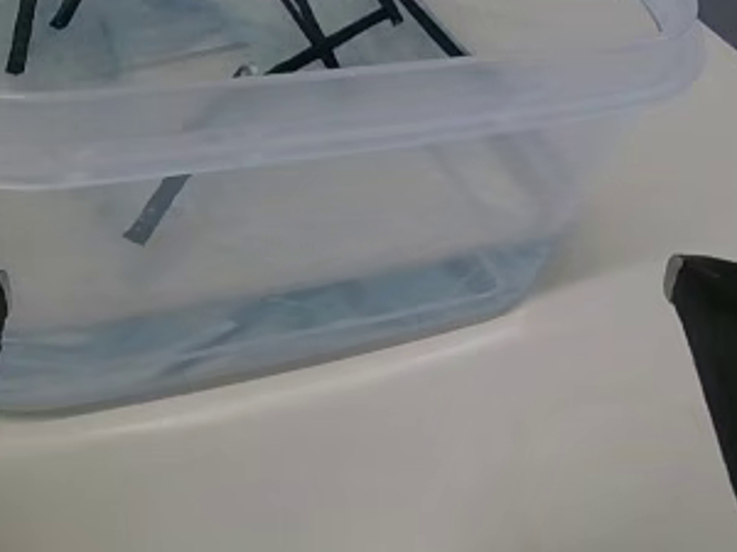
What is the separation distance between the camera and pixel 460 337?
0.191 m

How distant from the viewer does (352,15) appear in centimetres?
24.7

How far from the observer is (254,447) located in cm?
16.2

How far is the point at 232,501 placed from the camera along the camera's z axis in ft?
0.505

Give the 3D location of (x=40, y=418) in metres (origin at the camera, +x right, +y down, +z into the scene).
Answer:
(-0.053, 0.023, 0.153)

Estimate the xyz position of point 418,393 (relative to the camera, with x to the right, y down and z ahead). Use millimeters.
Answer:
(9, 21, 179)

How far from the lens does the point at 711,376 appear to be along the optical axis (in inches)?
3.96

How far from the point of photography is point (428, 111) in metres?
0.150

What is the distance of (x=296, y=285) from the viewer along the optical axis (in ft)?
0.576

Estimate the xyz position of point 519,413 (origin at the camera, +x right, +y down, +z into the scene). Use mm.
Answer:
(27, 25, 182)

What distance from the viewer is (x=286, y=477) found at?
159 mm

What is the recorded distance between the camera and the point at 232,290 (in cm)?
16.9

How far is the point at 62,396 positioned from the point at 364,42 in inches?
4.96
